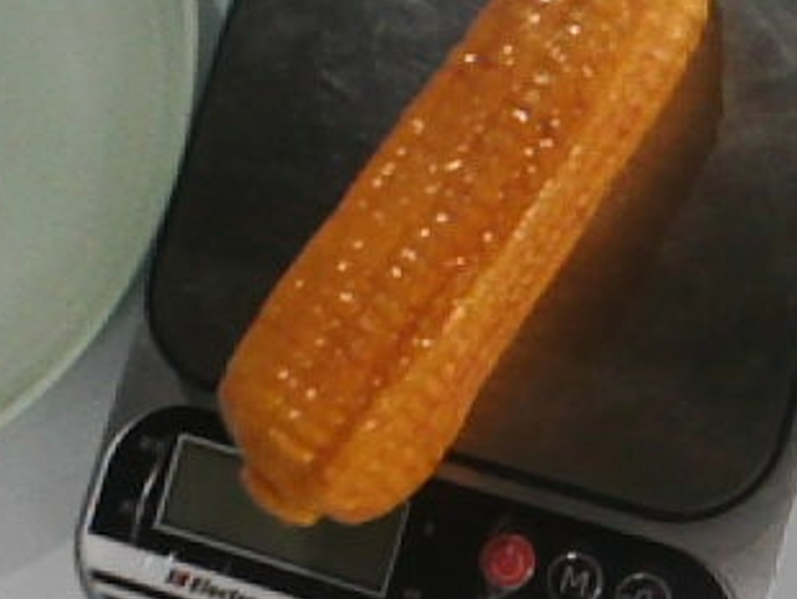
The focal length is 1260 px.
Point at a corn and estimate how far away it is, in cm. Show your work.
Pixel: (358, 371)
Edges: (388, 134), (571, 249)
Span in the image = sqrt((571 - 388)**2 + (249 - 134)**2) = 216 px
Real span ~ 3.9 cm
Distance from the camera = focal length * real span / span in the image = 1260 * 3.9 / 216 = 22.8 cm
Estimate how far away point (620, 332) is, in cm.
25.2
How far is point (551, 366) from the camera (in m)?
0.25
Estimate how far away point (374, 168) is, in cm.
22.6
